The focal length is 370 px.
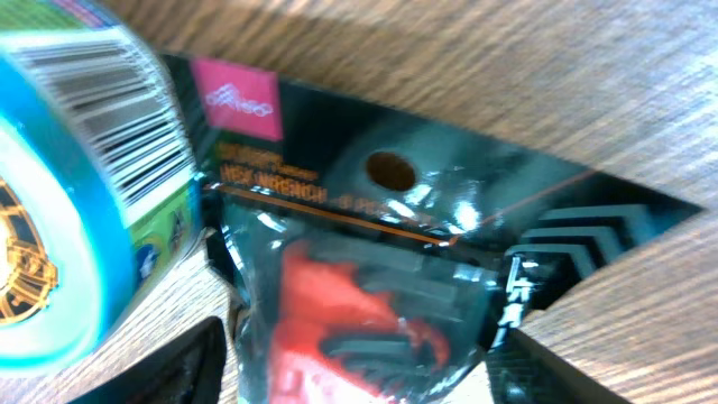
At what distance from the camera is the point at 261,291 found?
3.38 inches

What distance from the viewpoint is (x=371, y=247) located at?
81 millimetres

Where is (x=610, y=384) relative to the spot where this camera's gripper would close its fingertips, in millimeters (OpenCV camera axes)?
(70, 15, 3)

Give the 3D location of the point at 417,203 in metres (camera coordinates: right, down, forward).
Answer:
(0.013, 0.001, 0.077)

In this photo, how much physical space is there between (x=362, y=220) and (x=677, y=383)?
0.09 m

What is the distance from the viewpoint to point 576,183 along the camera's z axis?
0.07 m

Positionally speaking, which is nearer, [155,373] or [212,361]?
[155,373]

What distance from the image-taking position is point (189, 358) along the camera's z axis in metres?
0.07

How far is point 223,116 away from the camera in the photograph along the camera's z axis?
0.236ft

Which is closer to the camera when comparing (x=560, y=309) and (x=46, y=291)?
(x=46, y=291)

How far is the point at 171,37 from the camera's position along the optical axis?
0.237 feet

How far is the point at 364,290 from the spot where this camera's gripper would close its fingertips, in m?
0.02

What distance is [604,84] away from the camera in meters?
0.07

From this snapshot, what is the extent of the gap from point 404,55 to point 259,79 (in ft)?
0.09

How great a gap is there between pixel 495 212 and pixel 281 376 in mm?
63

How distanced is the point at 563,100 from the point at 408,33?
0.104 feet

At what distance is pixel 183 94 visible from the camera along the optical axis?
0.07 metres

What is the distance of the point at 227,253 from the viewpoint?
0.281 feet

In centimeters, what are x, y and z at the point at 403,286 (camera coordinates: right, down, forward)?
(1.1, 1.9, 8.1)

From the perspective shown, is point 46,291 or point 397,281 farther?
point 397,281

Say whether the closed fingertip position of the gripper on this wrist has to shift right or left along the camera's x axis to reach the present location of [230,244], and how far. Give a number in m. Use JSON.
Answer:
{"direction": "left", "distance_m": 0.029}

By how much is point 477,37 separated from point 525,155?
24 mm

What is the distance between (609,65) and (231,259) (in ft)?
0.28

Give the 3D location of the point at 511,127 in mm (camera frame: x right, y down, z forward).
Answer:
(31, -14, 71)
